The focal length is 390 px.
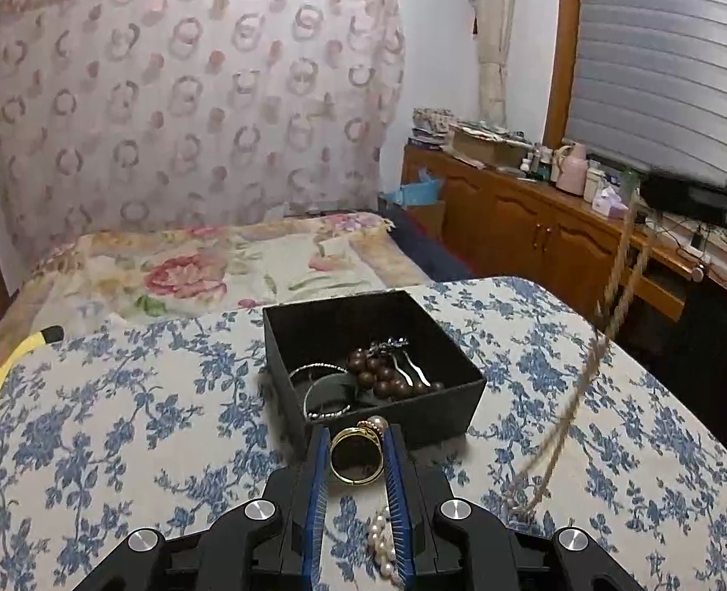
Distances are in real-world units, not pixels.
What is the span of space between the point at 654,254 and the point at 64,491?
1.497 meters

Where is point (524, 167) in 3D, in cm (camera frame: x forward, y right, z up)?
(174.8, 80.5, 66.3)

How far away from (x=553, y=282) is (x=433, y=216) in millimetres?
758

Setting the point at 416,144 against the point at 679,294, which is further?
the point at 416,144

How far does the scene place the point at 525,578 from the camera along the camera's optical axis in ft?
0.187

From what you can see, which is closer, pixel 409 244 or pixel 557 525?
pixel 557 525

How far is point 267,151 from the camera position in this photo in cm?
195.5

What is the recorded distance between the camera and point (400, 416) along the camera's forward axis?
22.7 centimetres

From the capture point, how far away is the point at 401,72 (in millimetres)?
2006

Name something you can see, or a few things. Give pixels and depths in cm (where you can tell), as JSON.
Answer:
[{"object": "floral cover", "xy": [209, 272], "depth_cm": 107.6}, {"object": "wooden dresser", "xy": [534, 228], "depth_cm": 151.6}, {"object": "pearl necklace", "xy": [587, 378]}, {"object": "gold ring", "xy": [355, 458]}, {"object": "black jewelry box", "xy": [459, 400], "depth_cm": 24.3}]

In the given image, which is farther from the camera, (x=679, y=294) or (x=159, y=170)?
(x=159, y=170)

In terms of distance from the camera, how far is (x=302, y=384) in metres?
0.304

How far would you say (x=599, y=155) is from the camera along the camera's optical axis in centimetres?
158.5

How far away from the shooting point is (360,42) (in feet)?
6.009

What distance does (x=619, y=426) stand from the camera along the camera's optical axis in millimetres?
288

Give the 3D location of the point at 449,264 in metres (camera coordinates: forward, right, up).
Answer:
(1.250, 0.284, 0.106)

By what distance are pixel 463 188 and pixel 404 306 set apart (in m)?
1.706

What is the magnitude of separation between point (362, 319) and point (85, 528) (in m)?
0.275
